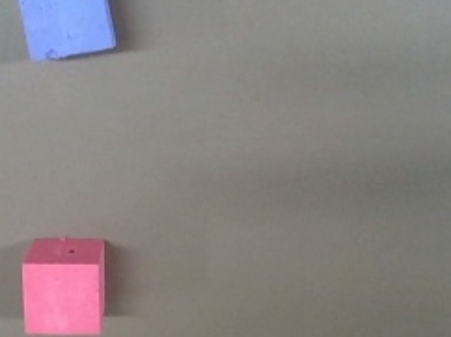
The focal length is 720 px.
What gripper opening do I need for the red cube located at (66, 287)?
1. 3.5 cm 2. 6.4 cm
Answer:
2
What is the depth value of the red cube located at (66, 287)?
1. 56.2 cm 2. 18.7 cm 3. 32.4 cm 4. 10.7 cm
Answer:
1
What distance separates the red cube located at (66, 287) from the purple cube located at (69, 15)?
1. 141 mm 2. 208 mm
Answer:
2
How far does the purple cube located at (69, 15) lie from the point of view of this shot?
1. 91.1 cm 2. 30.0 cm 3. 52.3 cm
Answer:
3
